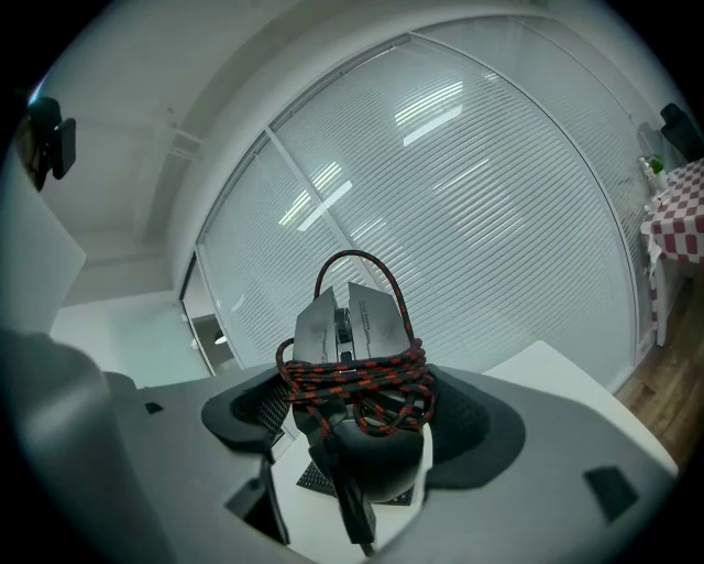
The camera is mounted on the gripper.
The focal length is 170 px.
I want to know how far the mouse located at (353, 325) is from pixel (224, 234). roughly 138.2 cm
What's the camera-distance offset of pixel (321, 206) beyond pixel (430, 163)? roughly 16.8 cm
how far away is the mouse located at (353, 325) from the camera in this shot roughly 10.5 cm
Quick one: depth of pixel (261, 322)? roughly 93.9 cm
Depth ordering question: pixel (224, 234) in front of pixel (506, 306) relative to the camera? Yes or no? no
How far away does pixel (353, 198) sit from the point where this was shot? roughly 68.4 cm
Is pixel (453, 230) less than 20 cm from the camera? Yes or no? no
